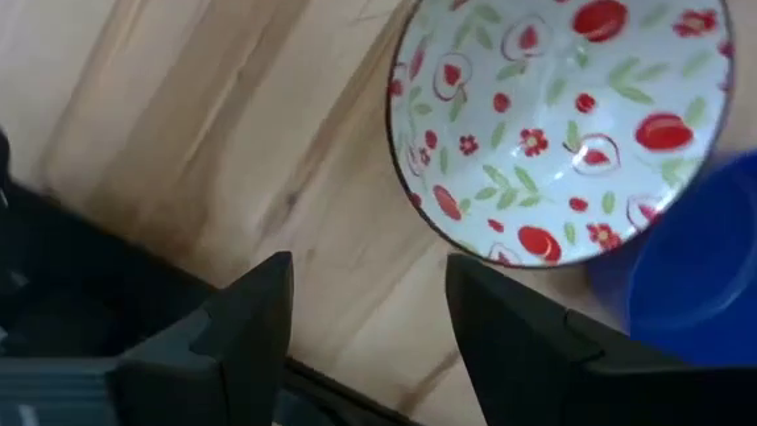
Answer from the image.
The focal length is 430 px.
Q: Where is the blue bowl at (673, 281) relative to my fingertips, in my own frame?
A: 164 mm to the right / 58 mm down / 97 mm forward
